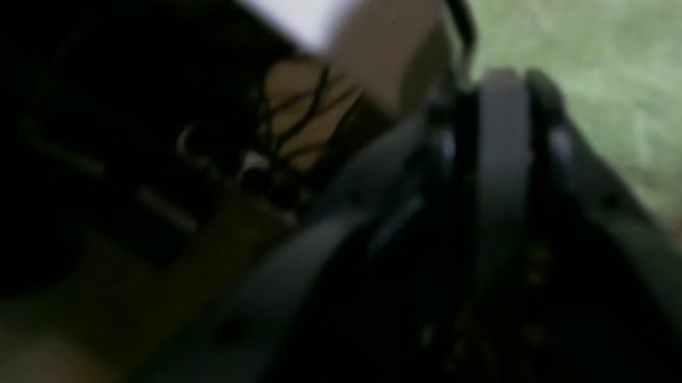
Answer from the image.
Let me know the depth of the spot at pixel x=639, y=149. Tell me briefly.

I'd estimate 5.4 inches.

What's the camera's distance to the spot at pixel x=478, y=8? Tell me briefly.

It's about 5.6 inches away.

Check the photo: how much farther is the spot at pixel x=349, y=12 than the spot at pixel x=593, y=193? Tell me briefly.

Depth difference is 2.7 inches.

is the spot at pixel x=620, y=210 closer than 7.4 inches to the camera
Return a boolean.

True

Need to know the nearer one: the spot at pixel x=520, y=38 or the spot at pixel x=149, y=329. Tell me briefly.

The spot at pixel x=520, y=38 sits closer.

